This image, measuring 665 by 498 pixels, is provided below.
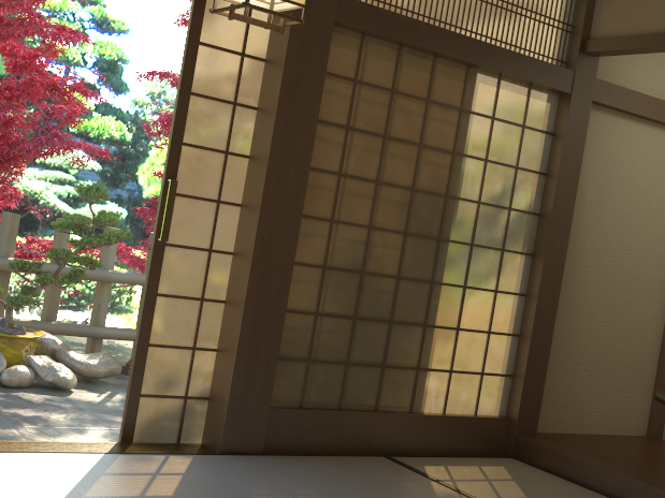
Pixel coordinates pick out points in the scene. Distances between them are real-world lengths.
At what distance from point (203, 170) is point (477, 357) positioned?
212 centimetres

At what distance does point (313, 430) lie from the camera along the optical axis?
5.07m

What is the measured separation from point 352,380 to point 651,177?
264 cm

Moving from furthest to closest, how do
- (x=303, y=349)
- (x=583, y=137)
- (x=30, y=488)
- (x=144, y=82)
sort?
(x=144, y=82)
(x=583, y=137)
(x=303, y=349)
(x=30, y=488)

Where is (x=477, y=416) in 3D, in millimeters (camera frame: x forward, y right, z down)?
(5767, 852, 993)

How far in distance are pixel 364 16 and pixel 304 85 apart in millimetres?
520

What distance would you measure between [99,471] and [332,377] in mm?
1539

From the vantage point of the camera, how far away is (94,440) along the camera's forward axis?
4.90 m

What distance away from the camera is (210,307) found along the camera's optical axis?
480cm

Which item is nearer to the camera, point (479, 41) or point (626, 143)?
point (479, 41)

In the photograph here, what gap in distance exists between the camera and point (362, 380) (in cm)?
529

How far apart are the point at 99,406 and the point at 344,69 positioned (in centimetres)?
250

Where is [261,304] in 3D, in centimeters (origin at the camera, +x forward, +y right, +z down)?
(474, -35, 27)

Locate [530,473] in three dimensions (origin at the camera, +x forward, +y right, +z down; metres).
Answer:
(5.52, 1.10, 1.26)

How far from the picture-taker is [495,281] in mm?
5795

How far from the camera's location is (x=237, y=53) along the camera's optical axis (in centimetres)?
472

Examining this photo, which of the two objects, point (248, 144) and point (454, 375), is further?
point (454, 375)

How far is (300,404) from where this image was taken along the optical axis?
5060 millimetres

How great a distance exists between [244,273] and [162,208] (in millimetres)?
517

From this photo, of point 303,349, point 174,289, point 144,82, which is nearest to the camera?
point 174,289

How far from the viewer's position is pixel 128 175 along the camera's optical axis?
1082cm

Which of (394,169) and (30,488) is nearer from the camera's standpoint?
(30,488)

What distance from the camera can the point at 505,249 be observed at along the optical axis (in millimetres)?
5801
